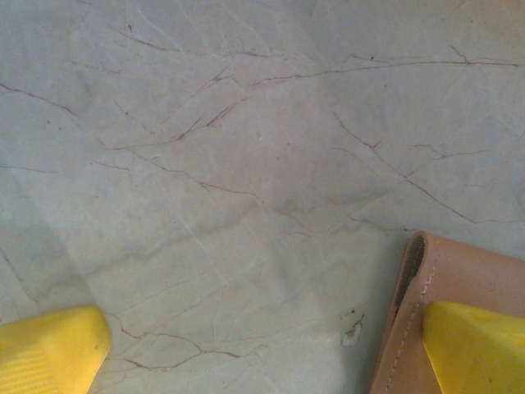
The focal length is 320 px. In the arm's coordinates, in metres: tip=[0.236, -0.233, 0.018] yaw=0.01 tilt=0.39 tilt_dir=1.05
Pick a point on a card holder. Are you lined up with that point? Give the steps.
Card holder: pixel (459, 275)
Where the gripper would land: (256, 311)
Error right in the image: about 0.056 m
Error up in the image: about 0.012 m
Image right, in the arm's axes = (cos(yaw), sin(yaw)) = (cos(0.01), sin(0.01)) = (1.000, 0.010)
Image up, in the arm's axes = (-sin(yaw), cos(yaw)) = (-0.010, 1.000)
Move = error right * image right + error up * image up = 0.056 * (1.000, 0.010) + 0.012 * (-0.010, 1.000) = (0.056, 0.013) m
New position = tip + move = (0.236, -0.233) + (0.056, 0.013) = (0.292, -0.220) m
Distance to move = sqrt(0.056^2 + 0.013^2) = 0.057 m
Lined up (within 0.02 m)? 0.057 >= 0.02, so no
